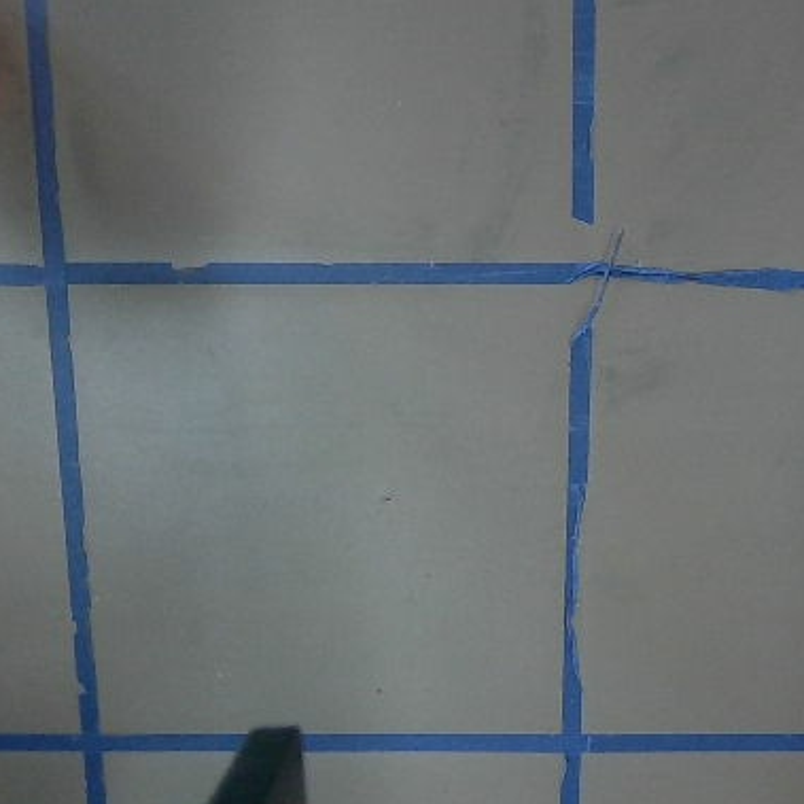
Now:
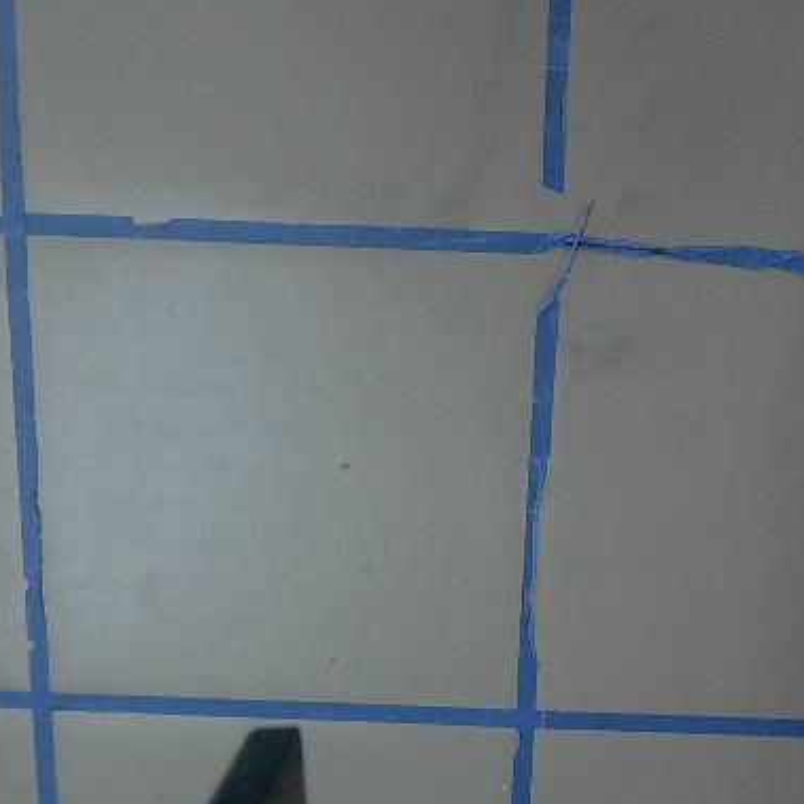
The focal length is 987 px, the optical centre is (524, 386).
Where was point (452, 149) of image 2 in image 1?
[483, 185]
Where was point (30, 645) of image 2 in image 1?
[80, 689]
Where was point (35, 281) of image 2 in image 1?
[76, 329]
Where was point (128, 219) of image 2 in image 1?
[166, 265]
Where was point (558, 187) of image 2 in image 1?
[588, 218]
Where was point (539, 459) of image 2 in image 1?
[578, 485]
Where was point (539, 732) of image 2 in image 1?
[586, 756]
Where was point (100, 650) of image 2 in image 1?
[149, 690]
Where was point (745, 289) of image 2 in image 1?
[775, 311]
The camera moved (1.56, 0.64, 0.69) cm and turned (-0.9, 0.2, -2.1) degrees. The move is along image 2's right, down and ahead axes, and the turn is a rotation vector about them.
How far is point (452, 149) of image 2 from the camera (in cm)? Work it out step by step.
Same point in image 1: (483, 185)
Lens distortion: small
Without the rotation = (483, 185) rotated by (0.9, -0.2, 2.1) degrees = (487, 167)
Parallax in x = 487 - 452 = 35 px
Pixels from centre = 487 - 524 = -37 px
Depth = (focal length * move right - pixels from centre * move ahead) / parallax = (987 * 1.56 - (-37) * 0.69) / 35 = (1539.72 - (-25.53)) / 35 = 1565.25 / 35 = 44.7 cm
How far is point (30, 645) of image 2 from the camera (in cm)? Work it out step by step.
Same point in image 1: (80, 689)
Lens distortion: small
Without the rotation = (80, 689) rotated by (0.9, -0.2, 2.1) degrees = (67, 656)
Parallax in x = 67 - 30 = 37 px
Pixels from centre = 67 - 524 = -457 px
Depth = (focal length * move right - pixels from centre * move ahead) / parallax = (987 * 1.56 - (-457) * 0.69) / 37 = (1539.72 - (-315.33)) / 37 = 1855.05 / 37 = 50.1 cm
